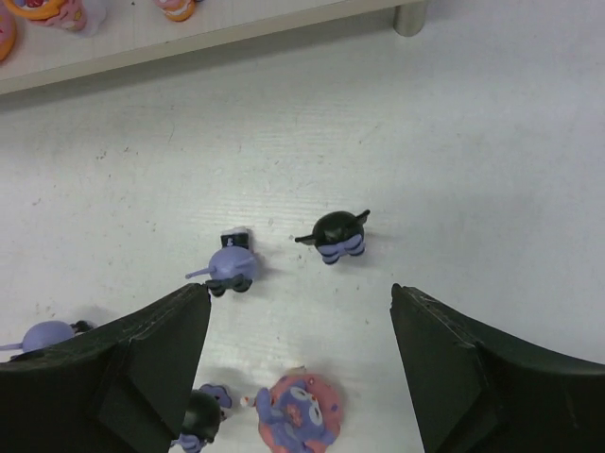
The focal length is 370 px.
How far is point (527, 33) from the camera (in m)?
0.291
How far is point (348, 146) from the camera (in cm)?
30.4
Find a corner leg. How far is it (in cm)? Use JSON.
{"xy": [410, 14], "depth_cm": 28.4}
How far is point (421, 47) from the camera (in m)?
0.305
